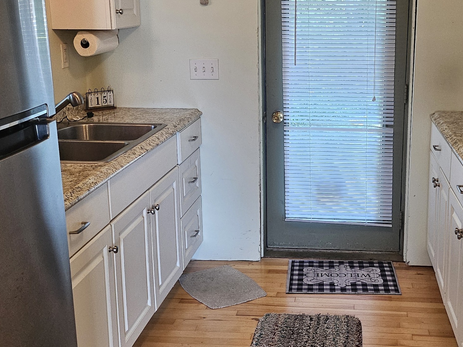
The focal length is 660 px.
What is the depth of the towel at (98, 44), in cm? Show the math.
Edges: (73, 44), (118, 43)
True size ≈ 23.5 cm
Size in the image = √((118 - 73)² + (44 - 43)²) = 45 px
Depth = focal length × true size / size in the image = 660 × 23.5 / 45 = 344.7 cm
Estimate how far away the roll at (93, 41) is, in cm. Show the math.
Edges: (73, 43), (118, 42)
True size ≈ 23.5 cm
Size in the image = √((118 - 73)² + (43 - 42)²) = 45 px
Depth = focal length × true size / size in the image = 660 × 23.5 / 45 = 344.7 cm
